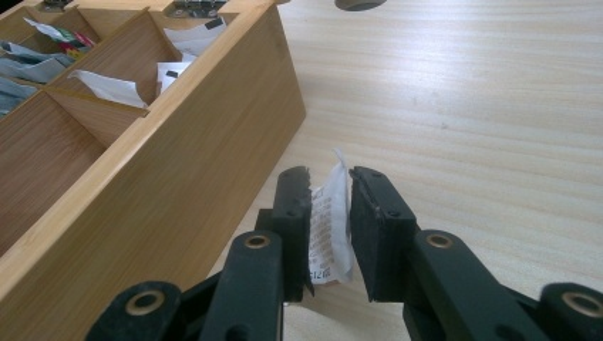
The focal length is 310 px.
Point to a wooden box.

(185, 176)

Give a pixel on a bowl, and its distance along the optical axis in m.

I don't see any bowl in this image.

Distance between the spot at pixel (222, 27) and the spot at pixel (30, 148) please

0.104 meters

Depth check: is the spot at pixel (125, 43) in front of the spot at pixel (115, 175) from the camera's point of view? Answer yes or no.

No

